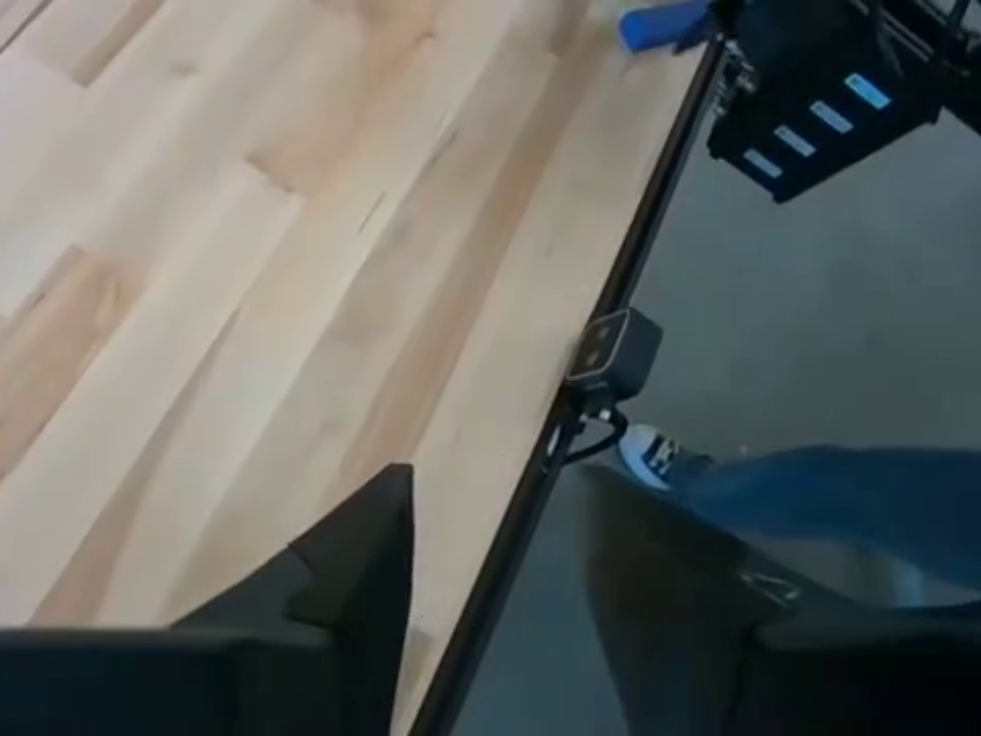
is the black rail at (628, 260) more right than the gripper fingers Yes.
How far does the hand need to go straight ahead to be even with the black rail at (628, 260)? 354 millimeters.
